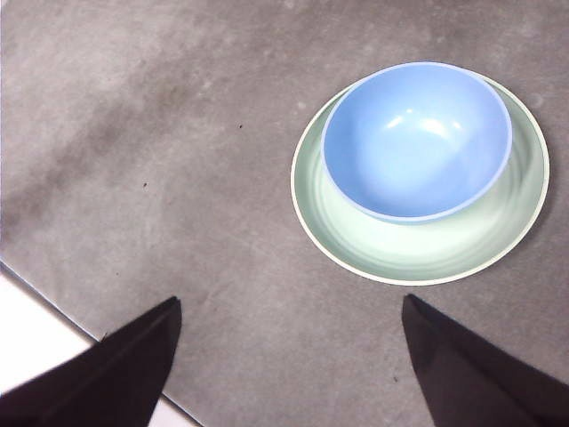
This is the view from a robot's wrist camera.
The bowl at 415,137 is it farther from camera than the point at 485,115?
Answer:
yes
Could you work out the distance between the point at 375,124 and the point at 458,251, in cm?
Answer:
~13.7cm
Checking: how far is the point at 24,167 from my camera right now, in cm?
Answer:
~50.0cm
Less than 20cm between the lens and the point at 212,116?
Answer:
no
